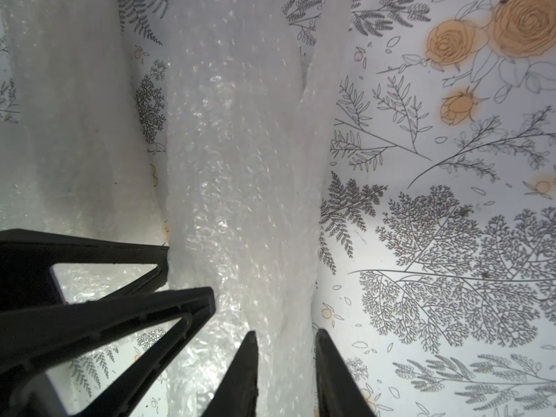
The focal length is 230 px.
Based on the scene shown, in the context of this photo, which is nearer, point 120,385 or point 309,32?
point 120,385

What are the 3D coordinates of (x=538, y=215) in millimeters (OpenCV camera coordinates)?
(163, 4, 141)

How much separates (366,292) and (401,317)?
0.094ft

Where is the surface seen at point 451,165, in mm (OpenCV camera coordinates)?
(117, -27, 154)

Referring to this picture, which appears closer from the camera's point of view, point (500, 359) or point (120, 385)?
point (120, 385)

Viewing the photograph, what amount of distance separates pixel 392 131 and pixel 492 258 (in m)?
0.10

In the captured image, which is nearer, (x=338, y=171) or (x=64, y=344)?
(x=64, y=344)

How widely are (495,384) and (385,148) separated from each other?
0.17 m

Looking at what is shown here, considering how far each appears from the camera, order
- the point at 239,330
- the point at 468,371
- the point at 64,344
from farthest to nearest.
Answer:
the point at 468,371 → the point at 239,330 → the point at 64,344

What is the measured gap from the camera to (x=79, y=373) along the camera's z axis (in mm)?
267

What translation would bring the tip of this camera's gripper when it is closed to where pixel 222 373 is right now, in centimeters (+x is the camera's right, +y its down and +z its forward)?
(-3.3, 3.2, 3.2)

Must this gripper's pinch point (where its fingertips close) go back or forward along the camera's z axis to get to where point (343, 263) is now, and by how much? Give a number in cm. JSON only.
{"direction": "forward", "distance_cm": 8.3}

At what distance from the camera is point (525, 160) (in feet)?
0.47

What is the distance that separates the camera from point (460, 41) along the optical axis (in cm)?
15.0

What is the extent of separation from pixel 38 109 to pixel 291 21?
0.636 ft

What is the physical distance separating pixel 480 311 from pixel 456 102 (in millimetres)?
131

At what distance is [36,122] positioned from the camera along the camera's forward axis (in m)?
0.17

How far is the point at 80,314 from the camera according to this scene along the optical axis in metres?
0.08

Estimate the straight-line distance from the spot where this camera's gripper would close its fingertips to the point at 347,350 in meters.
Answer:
0.11

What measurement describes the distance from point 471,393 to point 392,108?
0.19m

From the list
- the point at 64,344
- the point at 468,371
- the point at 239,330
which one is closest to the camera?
the point at 64,344

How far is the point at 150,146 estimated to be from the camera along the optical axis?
0.23 m

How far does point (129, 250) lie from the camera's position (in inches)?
5.30

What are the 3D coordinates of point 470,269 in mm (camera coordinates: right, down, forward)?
(130, 38, 153)

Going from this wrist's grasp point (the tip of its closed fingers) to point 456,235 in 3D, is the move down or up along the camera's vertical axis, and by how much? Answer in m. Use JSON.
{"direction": "up", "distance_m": 0.035}

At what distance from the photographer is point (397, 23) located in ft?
0.53

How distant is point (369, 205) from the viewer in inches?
6.71
